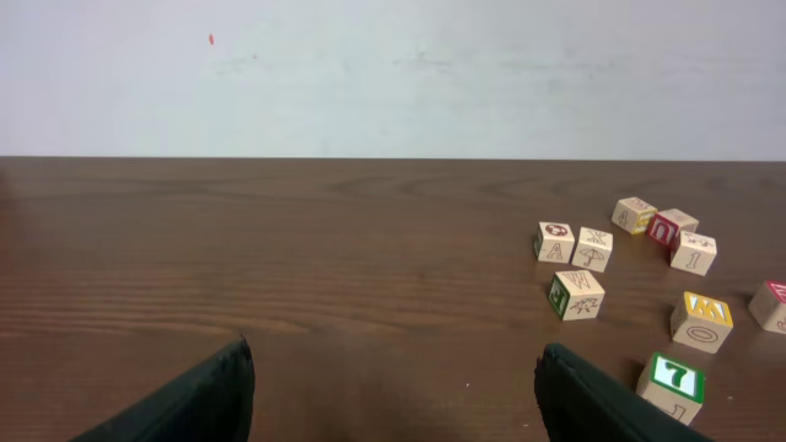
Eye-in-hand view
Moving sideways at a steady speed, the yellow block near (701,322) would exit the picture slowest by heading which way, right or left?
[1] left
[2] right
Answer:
1
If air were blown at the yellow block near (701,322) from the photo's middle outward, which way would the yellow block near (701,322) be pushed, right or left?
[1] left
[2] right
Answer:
2
